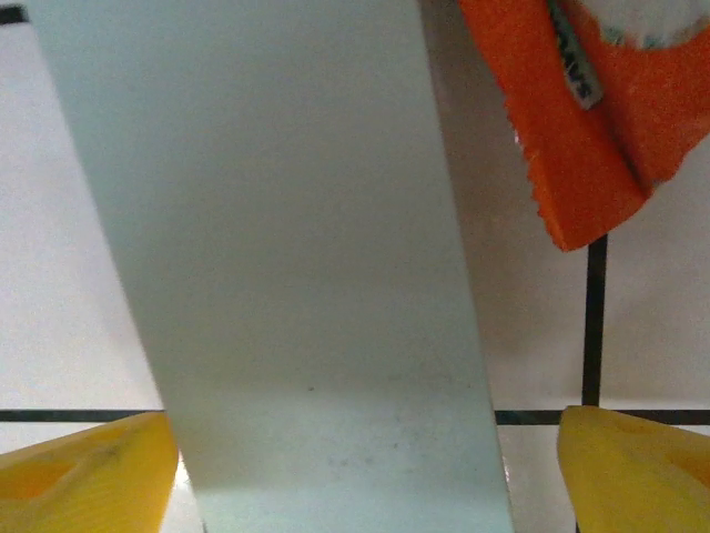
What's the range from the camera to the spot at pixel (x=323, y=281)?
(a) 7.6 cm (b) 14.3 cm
(a) 7.6 cm

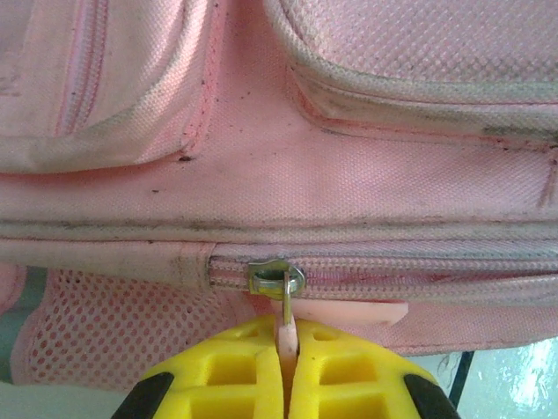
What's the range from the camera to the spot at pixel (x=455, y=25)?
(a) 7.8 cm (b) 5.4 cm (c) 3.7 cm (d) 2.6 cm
(a) 7.8 cm

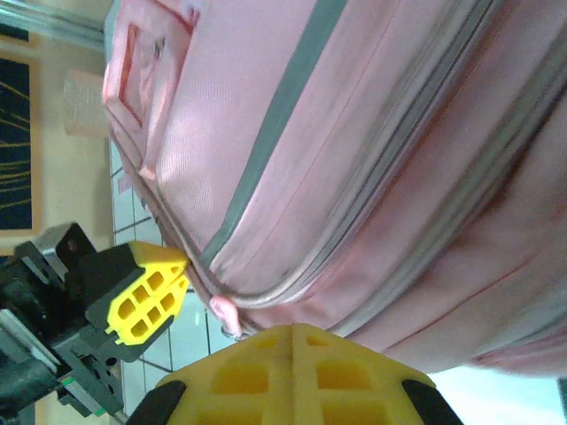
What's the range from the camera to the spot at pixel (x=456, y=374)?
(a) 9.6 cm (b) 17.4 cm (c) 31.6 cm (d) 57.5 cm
(b) 17.4 cm

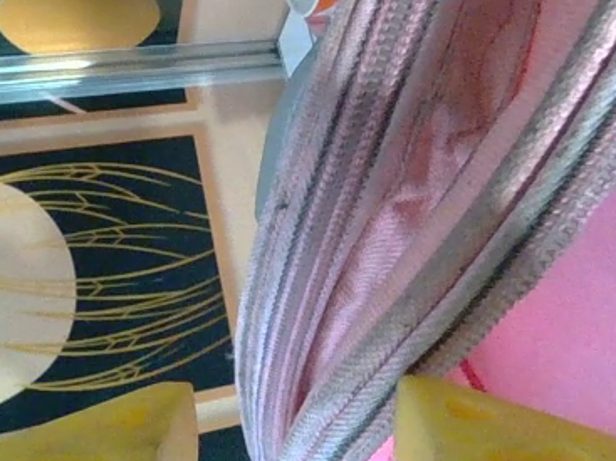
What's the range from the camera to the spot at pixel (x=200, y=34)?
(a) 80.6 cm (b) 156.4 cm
(a) 80.6 cm

